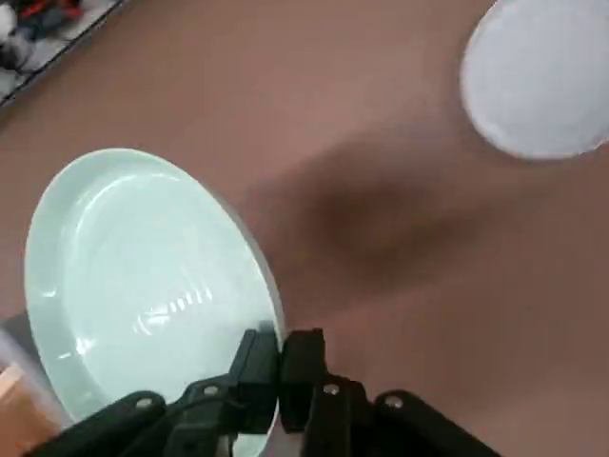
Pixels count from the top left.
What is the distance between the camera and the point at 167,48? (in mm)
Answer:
490 mm
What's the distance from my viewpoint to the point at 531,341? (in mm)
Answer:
468 mm
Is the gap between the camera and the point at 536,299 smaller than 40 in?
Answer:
yes
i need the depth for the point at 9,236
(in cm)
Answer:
65.8 cm
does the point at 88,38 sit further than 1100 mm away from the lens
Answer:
no
